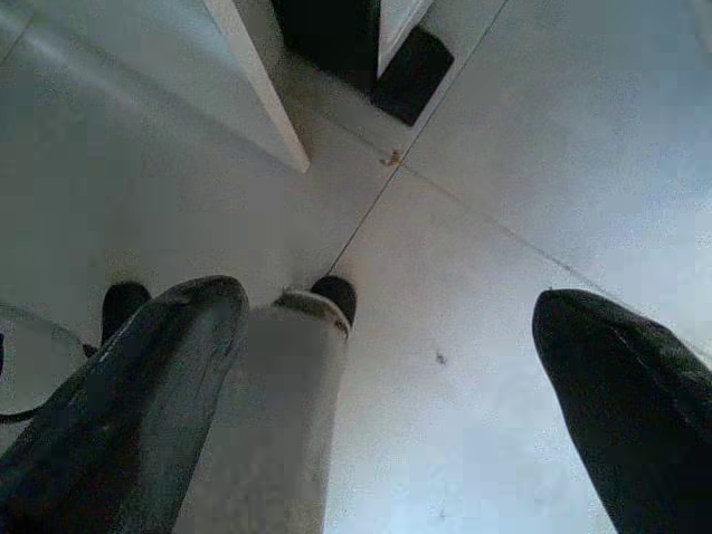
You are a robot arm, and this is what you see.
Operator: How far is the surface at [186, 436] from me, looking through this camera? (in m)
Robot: 0.074m
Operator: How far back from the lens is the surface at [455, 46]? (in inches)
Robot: 24.1in
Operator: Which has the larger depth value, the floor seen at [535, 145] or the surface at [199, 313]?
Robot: The floor seen at [535, 145]
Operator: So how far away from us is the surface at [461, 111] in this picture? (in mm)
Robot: 614mm
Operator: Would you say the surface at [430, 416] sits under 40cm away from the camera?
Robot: No
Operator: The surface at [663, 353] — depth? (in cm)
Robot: 6.7cm
